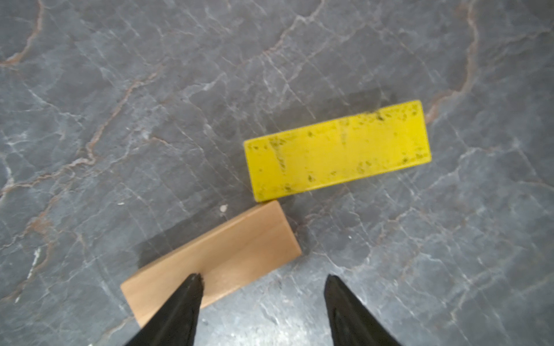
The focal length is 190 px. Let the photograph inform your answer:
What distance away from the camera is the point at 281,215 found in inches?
3.80

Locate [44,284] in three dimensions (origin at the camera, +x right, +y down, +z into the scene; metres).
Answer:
(-0.129, 0.060, 0.112)

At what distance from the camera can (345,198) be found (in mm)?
111

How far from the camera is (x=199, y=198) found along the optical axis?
0.364ft

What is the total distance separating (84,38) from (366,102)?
162 millimetres

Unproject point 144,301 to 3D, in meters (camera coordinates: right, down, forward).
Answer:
(-0.061, 0.060, 0.097)

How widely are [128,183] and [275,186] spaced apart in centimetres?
8.5

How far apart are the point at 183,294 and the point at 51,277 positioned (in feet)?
0.32

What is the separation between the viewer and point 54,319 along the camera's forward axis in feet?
0.37

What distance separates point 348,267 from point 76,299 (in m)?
0.16

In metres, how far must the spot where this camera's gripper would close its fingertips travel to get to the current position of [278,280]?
0.02

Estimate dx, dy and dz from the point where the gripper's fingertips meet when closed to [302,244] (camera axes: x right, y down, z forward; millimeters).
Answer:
(20, -12, 17)

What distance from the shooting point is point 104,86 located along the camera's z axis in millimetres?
109

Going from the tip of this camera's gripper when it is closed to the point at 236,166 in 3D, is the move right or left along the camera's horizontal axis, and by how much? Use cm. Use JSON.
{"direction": "left", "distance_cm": 1.8}

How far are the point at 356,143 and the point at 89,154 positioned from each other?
0.15 metres

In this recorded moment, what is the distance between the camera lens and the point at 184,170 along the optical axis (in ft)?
0.36

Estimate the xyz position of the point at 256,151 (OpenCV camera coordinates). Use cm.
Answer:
(-0.5, -1.0, 9.6)

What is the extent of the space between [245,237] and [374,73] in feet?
0.36

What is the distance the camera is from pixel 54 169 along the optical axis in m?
0.11

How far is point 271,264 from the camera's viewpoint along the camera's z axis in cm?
9.7

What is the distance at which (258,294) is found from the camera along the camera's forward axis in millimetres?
112

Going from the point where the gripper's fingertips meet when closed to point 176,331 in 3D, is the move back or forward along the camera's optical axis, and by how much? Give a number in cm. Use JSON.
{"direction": "back", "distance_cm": 2.6}
